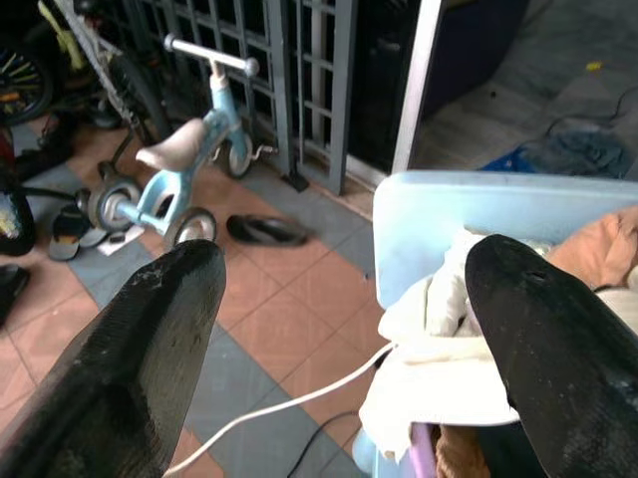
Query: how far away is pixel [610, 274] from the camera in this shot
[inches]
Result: 11.8 inches.
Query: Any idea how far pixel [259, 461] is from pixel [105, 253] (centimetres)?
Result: 72.6 centimetres.
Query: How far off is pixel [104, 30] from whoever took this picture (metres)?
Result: 1.263 metres.
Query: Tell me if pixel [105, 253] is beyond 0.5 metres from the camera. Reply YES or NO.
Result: YES.
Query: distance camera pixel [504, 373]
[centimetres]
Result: 8.1 centimetres.
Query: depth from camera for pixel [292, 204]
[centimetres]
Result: 126.0 centimetres.
